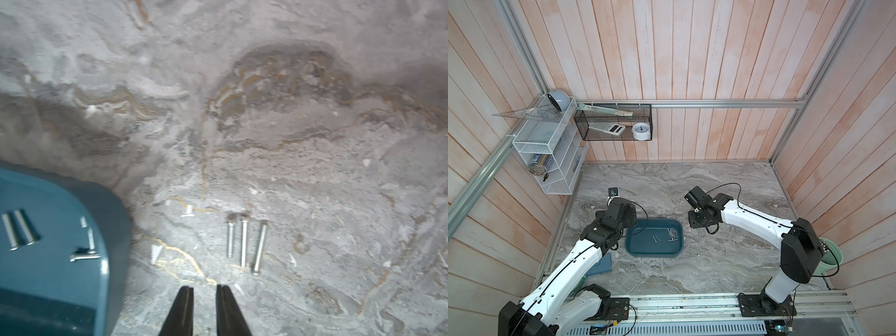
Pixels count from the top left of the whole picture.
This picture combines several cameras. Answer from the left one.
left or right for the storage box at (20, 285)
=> Left.
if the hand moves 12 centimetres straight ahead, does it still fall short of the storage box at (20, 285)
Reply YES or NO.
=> NO.
